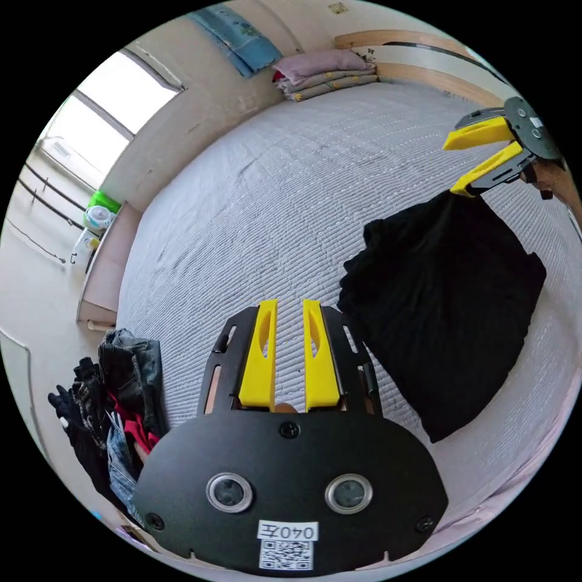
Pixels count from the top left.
Q1. How much distance separates the camera from the spot at (287, 249)? (in cm) Leave out the unit.
A1. 33.2

Q2. What depth would a depth sensor at the camera report for the spot at (415, 370)? (in cm) Leave out the unit.
A2. 17.0

Q3. Of the spot at (385, 175) and the spot at (329, 157), which has the smaller depth?
A3. spot at (385, 175)

Q4. Would the spot at (422, 414) be farther from the viewpoint than the spot at (167, 271)?
A4. No

Q5. Tell me the distance from the camera to the spot at (182, 371). (in cm) Leave out the unit.
A5. 34.3

Q6. How far is it from the spot at (287, 249) over to the spot at (415, 370)? (in cm) Leave out the unit.
A6. 29.7

